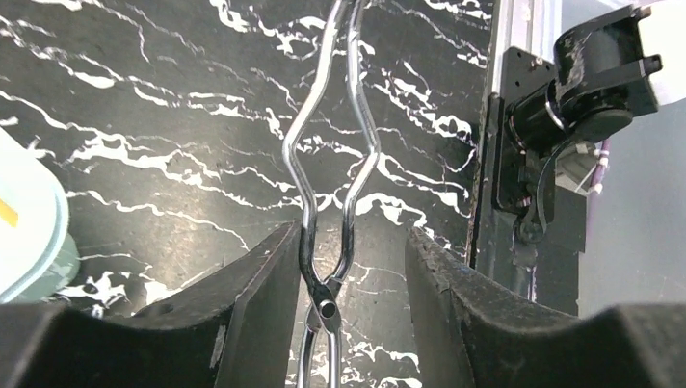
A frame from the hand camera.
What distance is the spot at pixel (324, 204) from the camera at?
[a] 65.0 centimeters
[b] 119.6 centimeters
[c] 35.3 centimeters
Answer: c
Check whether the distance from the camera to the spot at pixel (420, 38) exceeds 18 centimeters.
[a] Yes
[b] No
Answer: a
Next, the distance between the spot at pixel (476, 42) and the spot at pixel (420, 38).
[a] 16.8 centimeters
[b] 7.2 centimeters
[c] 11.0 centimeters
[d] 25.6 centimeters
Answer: b
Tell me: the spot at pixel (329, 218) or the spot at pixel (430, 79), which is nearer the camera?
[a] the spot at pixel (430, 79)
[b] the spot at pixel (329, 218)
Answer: b
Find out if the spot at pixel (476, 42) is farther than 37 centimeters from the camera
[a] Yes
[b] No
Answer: a
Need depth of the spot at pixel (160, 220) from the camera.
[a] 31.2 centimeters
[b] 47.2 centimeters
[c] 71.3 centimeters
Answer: a
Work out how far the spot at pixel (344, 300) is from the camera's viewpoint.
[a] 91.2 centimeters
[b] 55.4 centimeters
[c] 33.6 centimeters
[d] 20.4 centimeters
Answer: c
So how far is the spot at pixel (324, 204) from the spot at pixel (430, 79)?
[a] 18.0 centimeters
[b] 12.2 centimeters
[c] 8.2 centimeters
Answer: a
